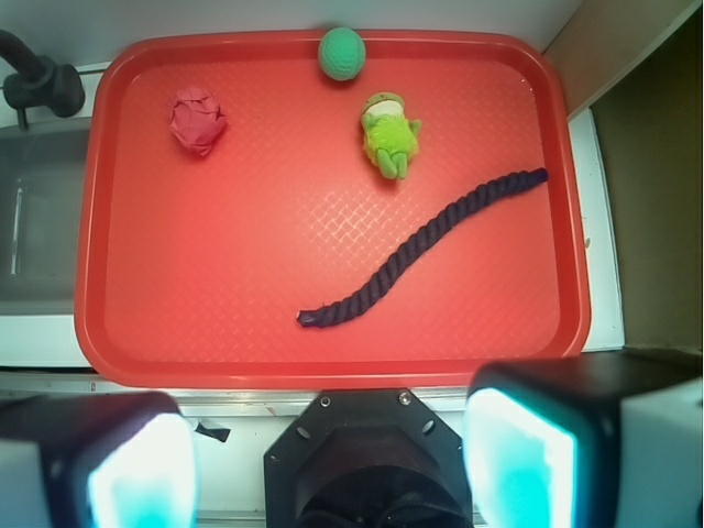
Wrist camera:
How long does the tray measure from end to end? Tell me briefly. around 40.8 centimetres
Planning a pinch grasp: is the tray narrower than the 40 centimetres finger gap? Yes.
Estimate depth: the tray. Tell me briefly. Somewhere near 28.4 centimetres.
